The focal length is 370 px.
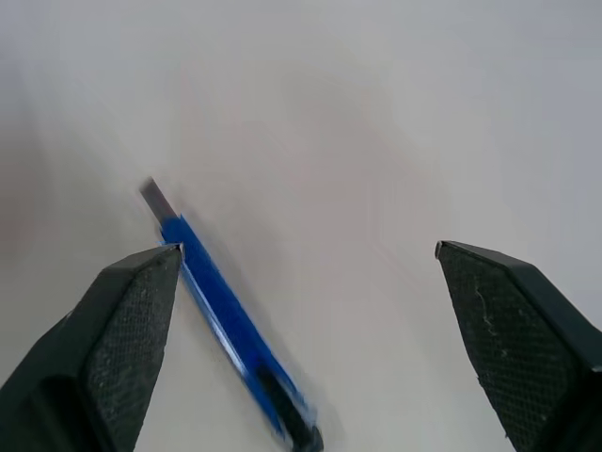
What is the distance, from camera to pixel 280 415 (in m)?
0.139

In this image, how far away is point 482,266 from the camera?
0.079 meters

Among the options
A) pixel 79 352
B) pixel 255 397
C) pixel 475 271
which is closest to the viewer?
pixel 79 352

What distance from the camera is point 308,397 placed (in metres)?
0.155

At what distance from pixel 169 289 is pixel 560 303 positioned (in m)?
0.085

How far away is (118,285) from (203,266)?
97 millimetres

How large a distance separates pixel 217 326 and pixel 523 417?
115 mm

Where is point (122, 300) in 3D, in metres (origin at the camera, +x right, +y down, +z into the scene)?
(-0.032, 0.014, 0.068)

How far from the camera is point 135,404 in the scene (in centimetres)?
7.2

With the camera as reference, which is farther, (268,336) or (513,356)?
(268,336)

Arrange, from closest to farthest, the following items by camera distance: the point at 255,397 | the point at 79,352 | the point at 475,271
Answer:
the point at 79,352 < the point at 475,271 < the point at 255,397

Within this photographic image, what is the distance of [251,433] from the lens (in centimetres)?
14.7

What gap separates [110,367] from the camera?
0.205 feet

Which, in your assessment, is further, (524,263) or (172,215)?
(172,215)

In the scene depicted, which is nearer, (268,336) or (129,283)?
(129,283)

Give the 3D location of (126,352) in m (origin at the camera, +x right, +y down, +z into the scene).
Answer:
(-0.031, 0.023, 0.068)

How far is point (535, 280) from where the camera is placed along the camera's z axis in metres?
0.070

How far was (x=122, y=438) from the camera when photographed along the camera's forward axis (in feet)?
0.217

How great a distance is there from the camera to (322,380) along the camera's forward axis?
0.158m

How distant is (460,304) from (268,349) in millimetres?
88

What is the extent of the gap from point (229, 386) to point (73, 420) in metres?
0.104

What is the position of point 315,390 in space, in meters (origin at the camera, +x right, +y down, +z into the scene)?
(0.009, 0.070, 0.156)
